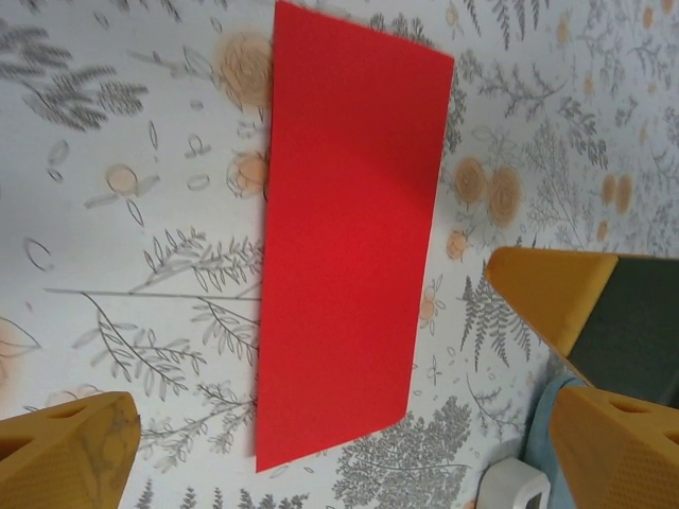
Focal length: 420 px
Roughly how far is the spot at pixel [264, 362] from the spot at pixel [611, 267] in the actual scene? 136 mm or so.
For this image, is the spot at pixel [191, 448] less than 90 mm away from the camera? Return a boolean. False
What's the depth to the spot at pixel [338, 207]? It's roughly 195 mm from the lens.
Give the 3D distance separating the spot at pixel [338, 207] and the spot at pixel [294, 439]. The distance is about 112 mm.
distance camera the spot at pixel [611, 267] About 132 mm from the camera.
